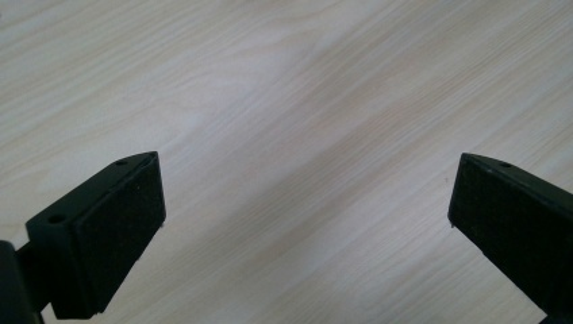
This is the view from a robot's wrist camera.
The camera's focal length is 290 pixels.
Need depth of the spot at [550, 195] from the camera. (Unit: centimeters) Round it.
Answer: 7 centimeters.
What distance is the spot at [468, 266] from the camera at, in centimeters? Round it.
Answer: 19 centimeters.
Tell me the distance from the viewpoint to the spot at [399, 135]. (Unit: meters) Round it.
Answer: 0.20 meters.
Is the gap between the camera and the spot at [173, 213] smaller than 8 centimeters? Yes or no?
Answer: No.
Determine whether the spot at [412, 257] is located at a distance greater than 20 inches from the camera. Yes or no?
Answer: No.
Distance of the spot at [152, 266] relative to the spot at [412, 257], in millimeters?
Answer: 163 millimeters.
